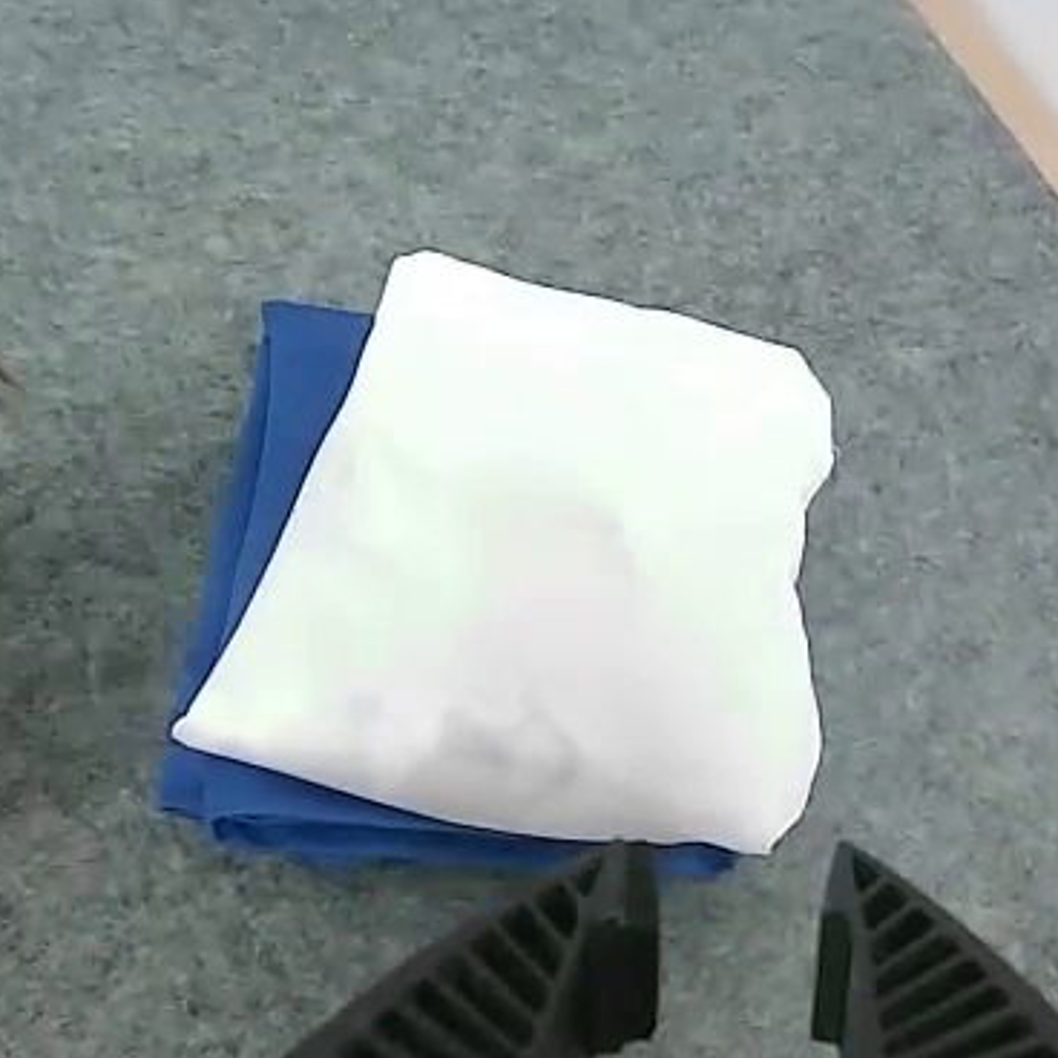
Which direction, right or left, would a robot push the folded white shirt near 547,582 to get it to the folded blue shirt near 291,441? left
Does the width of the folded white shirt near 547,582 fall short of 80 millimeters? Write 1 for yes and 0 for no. 0
